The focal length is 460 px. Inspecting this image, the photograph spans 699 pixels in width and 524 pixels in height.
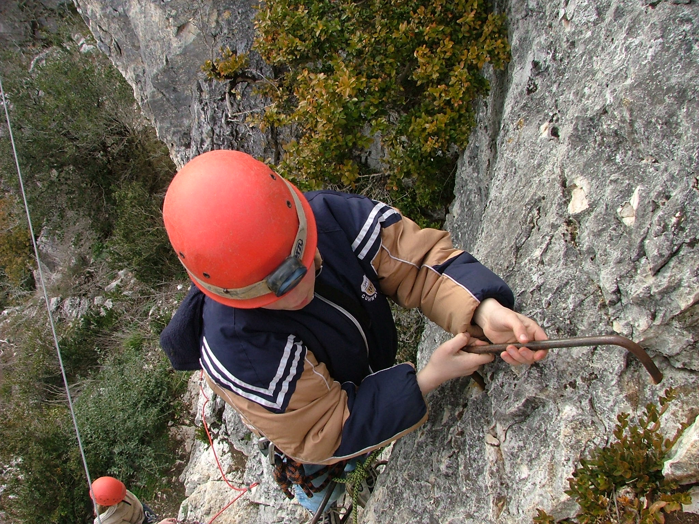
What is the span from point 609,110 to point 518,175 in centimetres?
59

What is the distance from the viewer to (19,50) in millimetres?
15453

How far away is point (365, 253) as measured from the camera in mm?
2045

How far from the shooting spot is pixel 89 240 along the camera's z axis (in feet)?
43.5

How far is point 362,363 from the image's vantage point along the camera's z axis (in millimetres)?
2168

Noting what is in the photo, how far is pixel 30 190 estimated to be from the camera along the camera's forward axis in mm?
12531

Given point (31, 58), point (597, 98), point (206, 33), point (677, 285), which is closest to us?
point (677, 285)

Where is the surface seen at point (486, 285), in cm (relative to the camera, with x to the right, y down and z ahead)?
(54, 9, 183)

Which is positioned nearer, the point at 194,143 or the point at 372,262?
the point at 372,262

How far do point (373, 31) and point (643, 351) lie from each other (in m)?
3.22

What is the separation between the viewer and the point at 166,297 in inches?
421

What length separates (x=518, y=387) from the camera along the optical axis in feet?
6.09

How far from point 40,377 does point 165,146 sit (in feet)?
20.4

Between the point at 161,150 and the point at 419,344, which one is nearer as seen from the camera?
the point at 419,344

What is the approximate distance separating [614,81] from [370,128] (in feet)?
8.37

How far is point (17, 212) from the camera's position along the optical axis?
13945 millimetres

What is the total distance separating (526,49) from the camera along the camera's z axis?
2.73 meters

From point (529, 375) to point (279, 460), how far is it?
1551 mm

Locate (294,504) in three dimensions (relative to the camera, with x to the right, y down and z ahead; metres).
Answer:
(-0.50, 2.20, 4.18)

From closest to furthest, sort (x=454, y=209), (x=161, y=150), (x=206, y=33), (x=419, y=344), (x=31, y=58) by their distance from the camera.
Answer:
(x=419, y=344), (x=454, y=209), (x=206, y=33), (x=161, y=150), (x=31, y=58)

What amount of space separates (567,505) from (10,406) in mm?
12578

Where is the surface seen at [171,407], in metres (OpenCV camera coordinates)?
(-3.25, 2.65, 8.43)

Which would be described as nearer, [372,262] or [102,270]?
[372,262]
